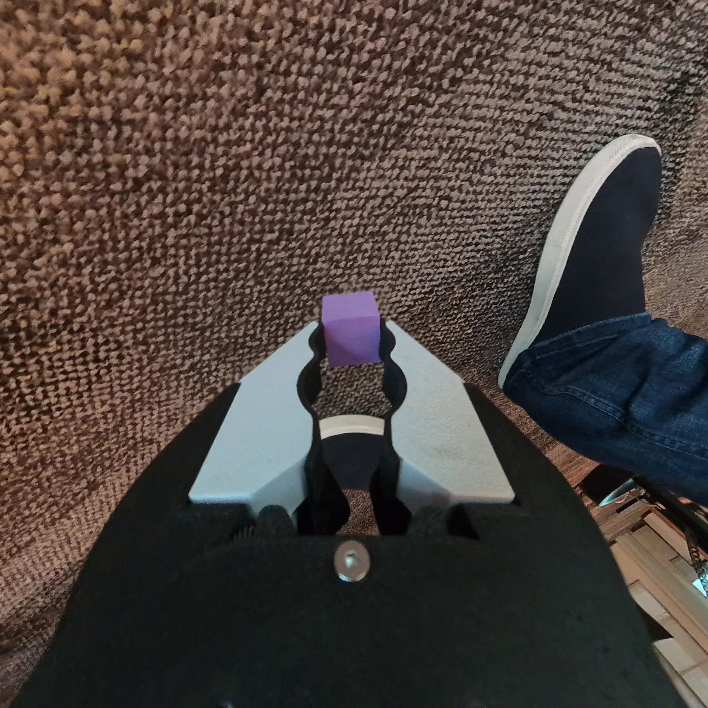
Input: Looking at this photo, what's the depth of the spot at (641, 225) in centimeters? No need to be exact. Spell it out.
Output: Twenty-eight centimetres.
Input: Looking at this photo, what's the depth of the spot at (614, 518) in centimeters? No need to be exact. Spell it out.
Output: Three hundred two centimetres.
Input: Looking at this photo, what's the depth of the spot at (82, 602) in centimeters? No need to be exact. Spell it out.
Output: Five centimetres.
